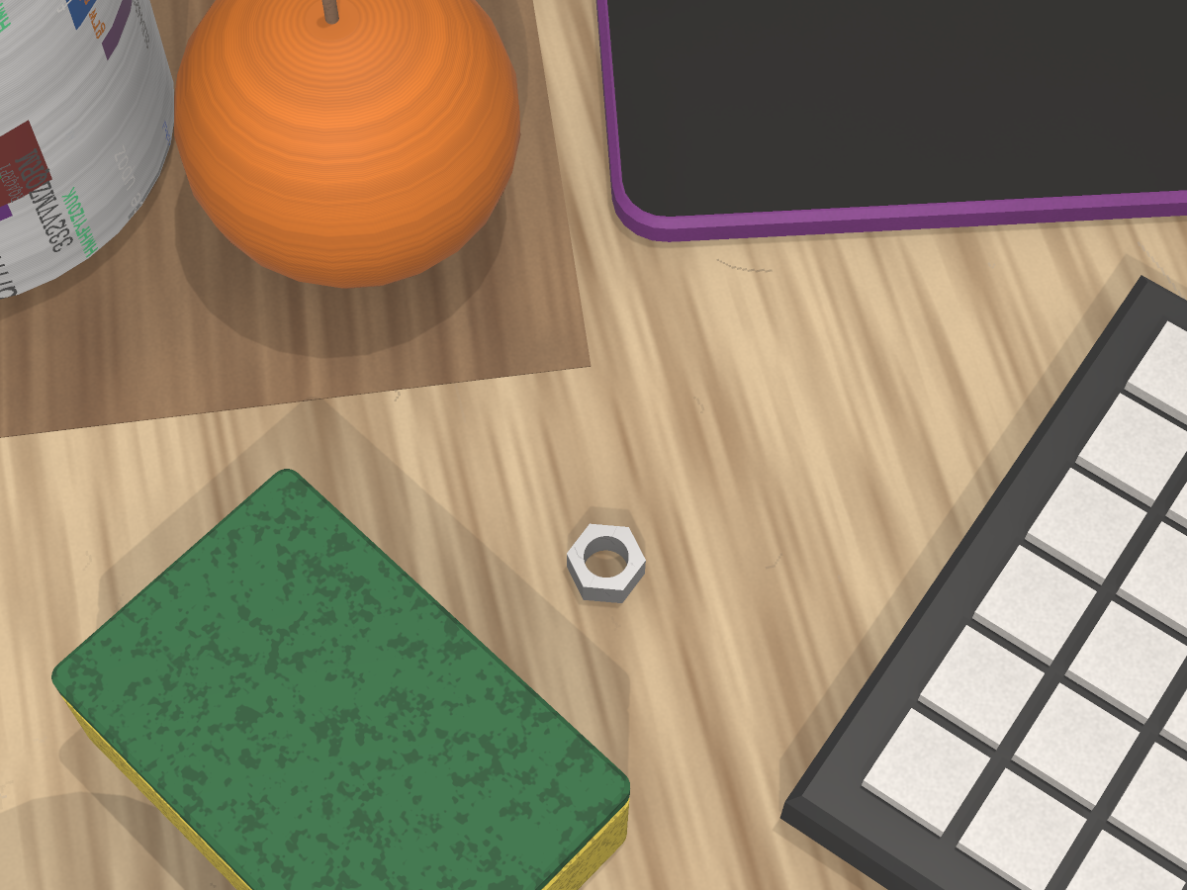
Q: Is the separation between the nut at (605, 542) and the camera under 90 centimetres? Write 1 for yes and 0 for no.
A: 1
Q: Range to the sponge at (336, 719)?
A: roughly 35.4 centimetres
Q: Depth to the spot at pixel (471, 45), please.
A: roughly 39.0 centimetres
Q: Please compute the straight-line distance between the nut at (605, 542) and the sponge at (336, 719).
A: roughly 6.9 centimetres
